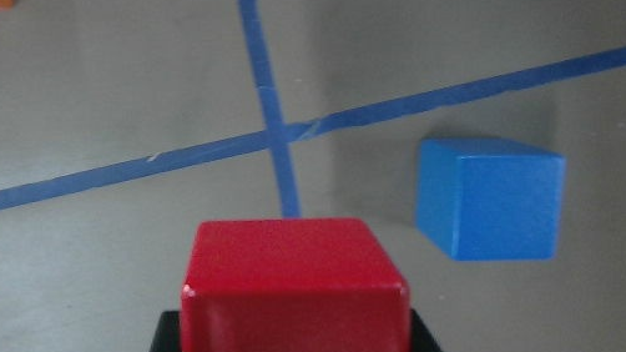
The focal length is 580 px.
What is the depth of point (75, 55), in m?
0.288
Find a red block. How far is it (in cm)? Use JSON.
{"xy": [296, 315], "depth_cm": 12.6}
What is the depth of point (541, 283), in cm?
32.0
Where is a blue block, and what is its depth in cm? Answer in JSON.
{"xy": [489, 194], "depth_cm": 26.0}
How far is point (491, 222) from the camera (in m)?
0.262
